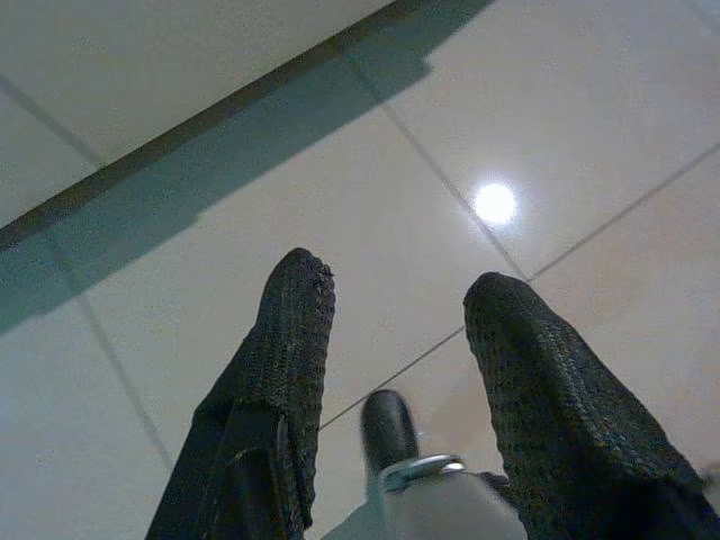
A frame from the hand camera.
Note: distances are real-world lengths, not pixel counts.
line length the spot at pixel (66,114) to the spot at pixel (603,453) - 0.630 m
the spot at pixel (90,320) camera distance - 0.670 m
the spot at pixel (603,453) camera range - 0.058 m
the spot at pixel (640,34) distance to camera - 0.846 m
